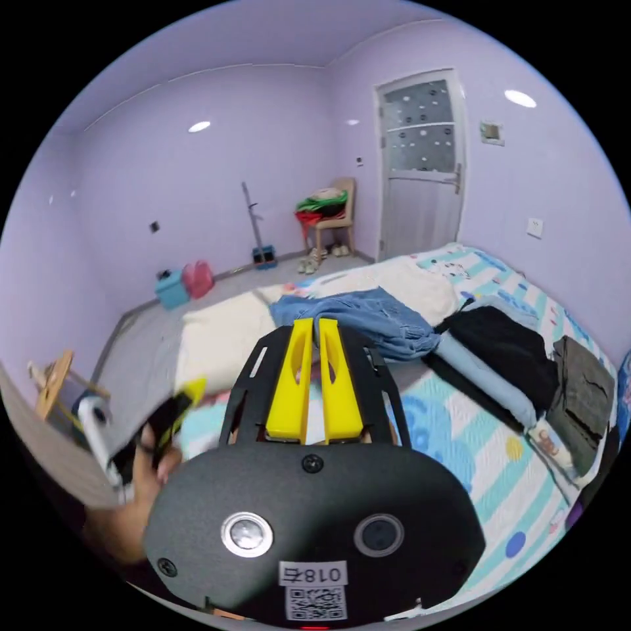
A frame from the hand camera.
Find which of the spot at pixel column 434, row 373 and the spot at pixel column 265, row 179 lies farther from the camera.
Answer: the spot at pixel column 265, row 179
Please verify whether the lens is less than 300 centimetres from the spot at pixel column 277, row 209. (Y/N)
Answer: Y
For the spot at pixel column 289, row 245 and the spot at pixel column 432, row 288, how much farther from the camera is the first? A rough figure will do. Write numbers in words.
Answer: one hundred fifty-eight centimetres
Compute the depth of the spot at pixel column 179, row 208 in camera coordinates. A rough figure will do. Write numbers in words.
Answer: one hundred twenty-eight centimetres
How far from the spot at pixel column 277, row 209 is the spot at pixel column 357, row 252? A rough figure will do. Write numbers in words.
Answer: one hundred one centimetres
Estimate the true distance between the spot at pixel column 179, row 208 and the spot at pixel column 434, row 373. A rough figure will do. Write numbers in words.
Answer: two hundred eighteen centimetres
